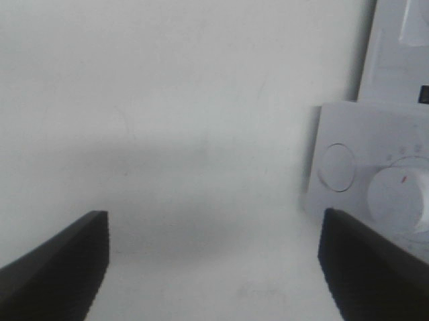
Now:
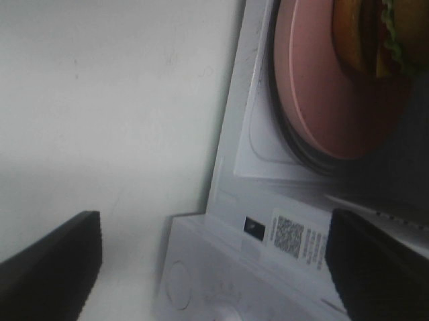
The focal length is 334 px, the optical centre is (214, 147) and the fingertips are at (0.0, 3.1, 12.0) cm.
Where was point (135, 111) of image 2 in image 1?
out of view
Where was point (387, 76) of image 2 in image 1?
out of view
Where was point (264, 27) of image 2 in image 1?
out of view
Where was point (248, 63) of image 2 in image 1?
out of view
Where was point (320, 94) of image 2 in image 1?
out of view
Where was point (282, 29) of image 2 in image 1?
out of view
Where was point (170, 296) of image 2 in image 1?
[325, 182]
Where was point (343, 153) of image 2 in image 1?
out of view
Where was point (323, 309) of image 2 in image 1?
out of view
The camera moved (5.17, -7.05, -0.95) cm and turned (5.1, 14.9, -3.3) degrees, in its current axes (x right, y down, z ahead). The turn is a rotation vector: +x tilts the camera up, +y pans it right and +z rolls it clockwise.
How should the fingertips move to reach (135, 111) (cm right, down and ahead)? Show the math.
Same point in image 1: out of view, so can't triangulate
Depth by eye ≈ 27.4 cm
Right of the camera = (x - centre x) × depth / focal length = (135 - 214) × 27.4 / 334 = -6.5 cm
Down from the camera = (y - centre y) × depth / focal length = (111 - 147) × 27.4 / 334 = -3.0 cm
From the fingertips = (right, down, depth) - fingertips = (-6.5, -3.0, 27.4) - (0.0, 3.1, 12.0) = (-6.5, -6.1, 15.4) cm
If I closed now, would that point be between the fingertips? no
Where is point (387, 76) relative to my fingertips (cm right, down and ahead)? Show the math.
Same point in image 1: out of view, so can't triangulate
Depth by eye ≈ 30.2 cm
Right of the camera ≈ 15.4 cm
Down from the camera ≈ -6.4 cm
From the fingertips = (right, down, depth) - fingertips = (15.4, -6.4, 30.2) - (0.0, 3.1, 12.0) = (15.4, -9.5, 18.2) cm
If I closed now, would that point be between the fingertips? no
